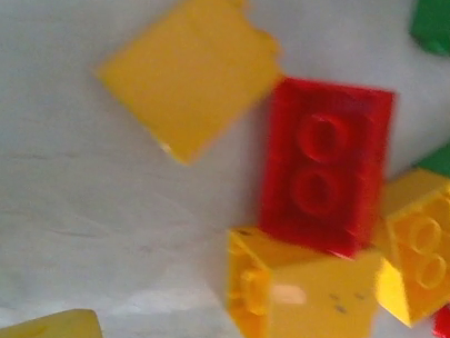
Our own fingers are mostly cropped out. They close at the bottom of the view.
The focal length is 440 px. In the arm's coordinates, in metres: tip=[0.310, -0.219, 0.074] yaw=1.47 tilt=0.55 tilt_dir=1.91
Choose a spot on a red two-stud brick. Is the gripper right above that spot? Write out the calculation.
Red two-stud brick: at (329, 131)
Spot straight below the gripper: (204, 243)
Gap right in the image ≈ 0.031 m
Gap up in the image ≈ 0.036 m
Image right, in the arm's axes = (cos(yaw), sin(yaw)) = (cos(1.47), sin(1.47)) = (0.101, 0.995)
Image up, in the arm's axes = (-sin(yaw), cos(yaw)) = (-0.995, 0.101)
Move = gap right * image right + gap up * image up = 0.031 * (0.101, 0.995) + 0.036 * (-0.995, 0.101) = (-0.033, 0.034) m
Goal = tip + move = (0.310, -0.219) + (-0.033, 0.034) = (0.277, -0.185) m
Length of the move = sqrt((-0.033)^2 + 0.034^2) = 0.047 m
Lined up (within 0.02 m)? 0.047 >= 0.02, so no
